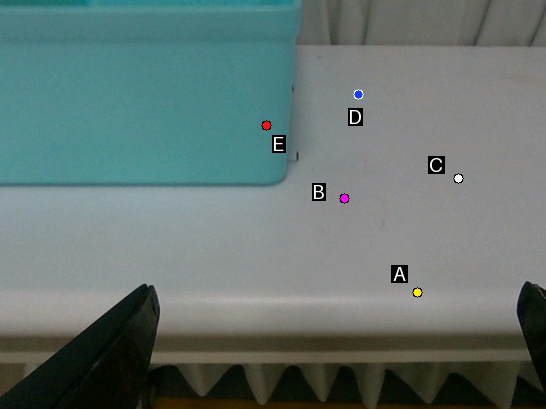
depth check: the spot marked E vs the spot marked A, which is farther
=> the spot marked E
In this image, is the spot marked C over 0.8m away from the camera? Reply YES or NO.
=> NO
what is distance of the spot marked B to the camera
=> 0.307m
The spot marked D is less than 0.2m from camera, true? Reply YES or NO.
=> NO
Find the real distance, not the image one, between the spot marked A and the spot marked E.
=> 0.135m
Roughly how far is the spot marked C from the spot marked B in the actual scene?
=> 0.098m
